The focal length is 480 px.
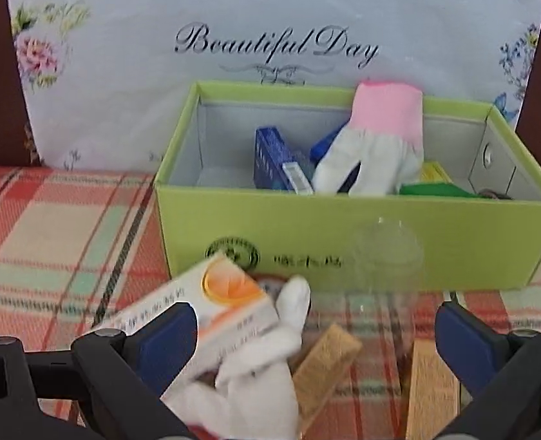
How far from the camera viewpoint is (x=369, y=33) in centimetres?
37.7

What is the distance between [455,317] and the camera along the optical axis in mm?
125

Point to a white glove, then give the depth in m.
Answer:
[257, 375], 0.256 m

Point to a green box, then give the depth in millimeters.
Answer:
[359, 234], 299 millimeters

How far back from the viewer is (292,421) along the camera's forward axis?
0.734 feet

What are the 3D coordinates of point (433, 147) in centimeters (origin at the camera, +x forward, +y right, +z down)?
(43.7, 15.6, -6.9)

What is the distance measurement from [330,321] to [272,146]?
0.151 metres

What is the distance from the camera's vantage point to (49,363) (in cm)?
9.2

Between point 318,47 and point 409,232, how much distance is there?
0.192 m

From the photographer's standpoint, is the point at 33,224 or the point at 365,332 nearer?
the point at 365,332

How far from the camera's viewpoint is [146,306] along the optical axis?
0.290m

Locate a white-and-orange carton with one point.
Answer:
(206,305)

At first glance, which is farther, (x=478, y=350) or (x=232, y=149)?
(x=232, y=149)

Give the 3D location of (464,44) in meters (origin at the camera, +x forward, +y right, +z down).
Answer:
(0.377, 0.169, -0.155)

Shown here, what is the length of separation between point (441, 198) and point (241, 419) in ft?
0.580

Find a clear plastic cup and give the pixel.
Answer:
[382,272]

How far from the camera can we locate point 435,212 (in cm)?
29.0

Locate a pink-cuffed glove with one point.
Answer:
[375,143]

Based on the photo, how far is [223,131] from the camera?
0.433 metres

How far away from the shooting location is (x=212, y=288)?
28.6 cm

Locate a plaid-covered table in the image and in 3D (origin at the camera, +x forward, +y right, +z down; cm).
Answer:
[0, 247], at (36.0, -23.0, 2.5)

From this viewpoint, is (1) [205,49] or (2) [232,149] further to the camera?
(2) [232,149]

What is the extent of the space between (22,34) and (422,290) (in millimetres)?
406
